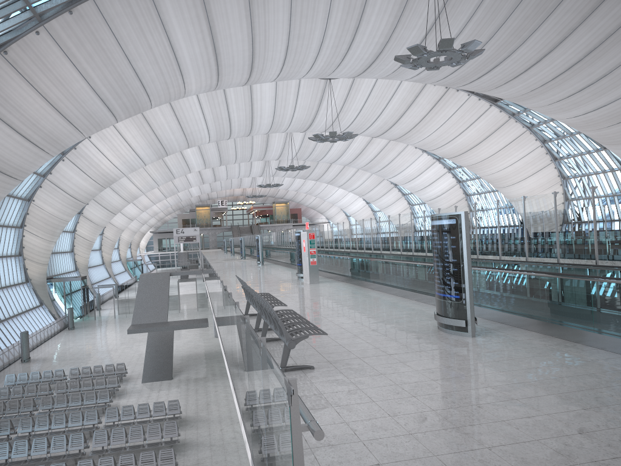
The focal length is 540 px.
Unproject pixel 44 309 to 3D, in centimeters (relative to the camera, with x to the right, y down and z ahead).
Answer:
(-2255, 645, 4560)

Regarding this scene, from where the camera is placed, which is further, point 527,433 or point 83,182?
point 83,182

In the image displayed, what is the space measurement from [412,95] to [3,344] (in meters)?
36.0

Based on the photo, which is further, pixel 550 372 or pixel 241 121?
pixel 241 121

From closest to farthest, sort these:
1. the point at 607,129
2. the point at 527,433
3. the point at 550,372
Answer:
the point at 527,433 → the point at 550,372 → the point at 607,129

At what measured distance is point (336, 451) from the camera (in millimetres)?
4094

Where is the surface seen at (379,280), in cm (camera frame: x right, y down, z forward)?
(195, 133, 1527)

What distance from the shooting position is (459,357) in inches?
268

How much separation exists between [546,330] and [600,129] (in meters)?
35.4

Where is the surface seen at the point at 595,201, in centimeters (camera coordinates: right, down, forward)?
(476, -53, 897)

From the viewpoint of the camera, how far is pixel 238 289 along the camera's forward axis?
717 inches

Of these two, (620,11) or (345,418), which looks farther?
(620,11)

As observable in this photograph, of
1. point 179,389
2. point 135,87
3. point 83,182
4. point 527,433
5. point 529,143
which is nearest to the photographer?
point 527,433

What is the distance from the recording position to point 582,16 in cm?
2911

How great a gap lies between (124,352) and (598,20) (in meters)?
33.7

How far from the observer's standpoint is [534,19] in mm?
29230

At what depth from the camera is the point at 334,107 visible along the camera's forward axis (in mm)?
47192

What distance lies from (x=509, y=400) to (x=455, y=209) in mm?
9146

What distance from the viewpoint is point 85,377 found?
2662 cm

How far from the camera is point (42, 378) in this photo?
25788mm

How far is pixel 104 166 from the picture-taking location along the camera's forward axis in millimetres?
44272

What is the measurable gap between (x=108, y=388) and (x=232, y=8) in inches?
731

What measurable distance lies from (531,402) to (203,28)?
25.1 metres
